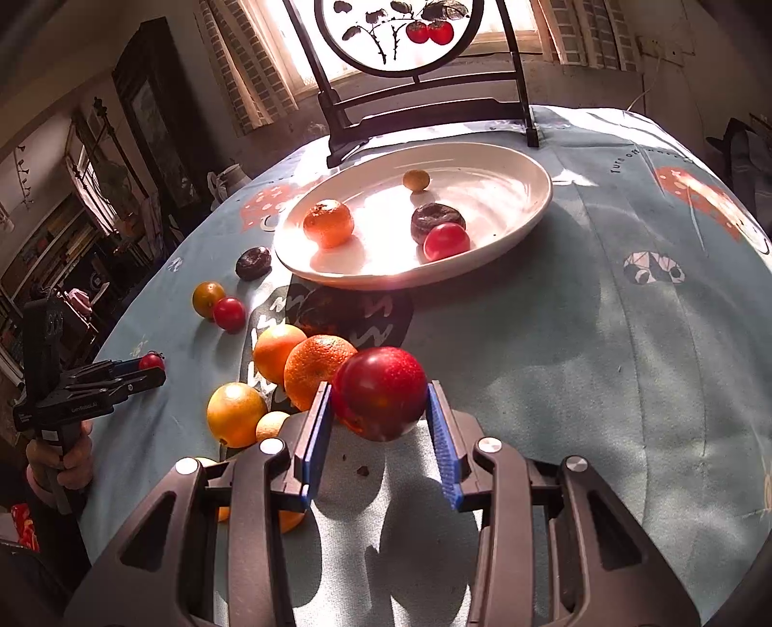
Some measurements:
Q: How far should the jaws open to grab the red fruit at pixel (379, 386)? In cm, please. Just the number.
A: 3.6
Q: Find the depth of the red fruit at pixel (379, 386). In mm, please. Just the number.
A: 103
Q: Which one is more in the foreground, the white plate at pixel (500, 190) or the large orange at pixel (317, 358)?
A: large orange
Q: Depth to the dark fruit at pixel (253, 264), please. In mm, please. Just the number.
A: 287
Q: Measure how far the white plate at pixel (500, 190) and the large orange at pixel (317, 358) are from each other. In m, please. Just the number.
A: 0.231
